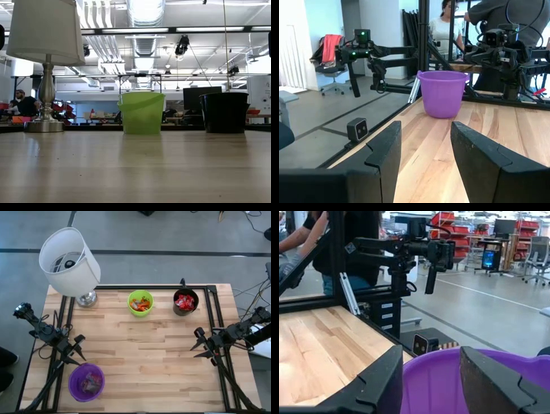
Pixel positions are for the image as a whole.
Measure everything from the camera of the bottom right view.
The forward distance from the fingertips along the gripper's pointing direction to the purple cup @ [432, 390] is 10.6 cm.
